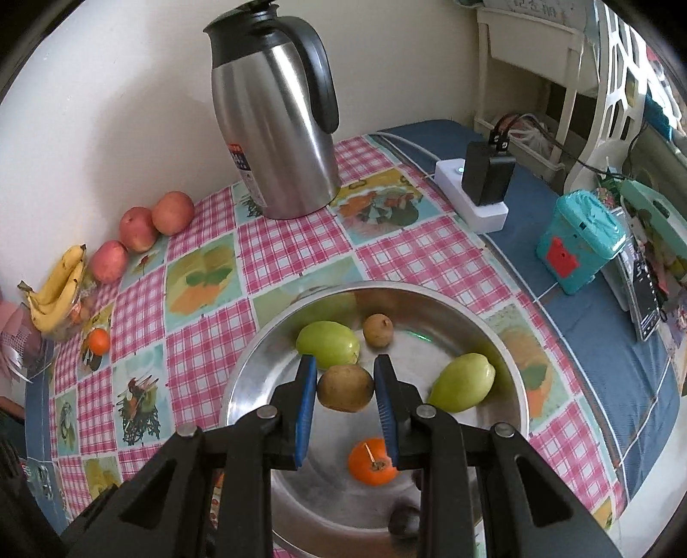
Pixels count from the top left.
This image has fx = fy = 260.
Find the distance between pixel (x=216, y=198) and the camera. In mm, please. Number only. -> 377
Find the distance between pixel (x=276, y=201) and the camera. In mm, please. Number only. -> 295
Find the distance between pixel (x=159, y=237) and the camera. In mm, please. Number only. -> 365
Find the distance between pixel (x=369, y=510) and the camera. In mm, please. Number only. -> 150
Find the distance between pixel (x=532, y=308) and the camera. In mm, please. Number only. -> 208
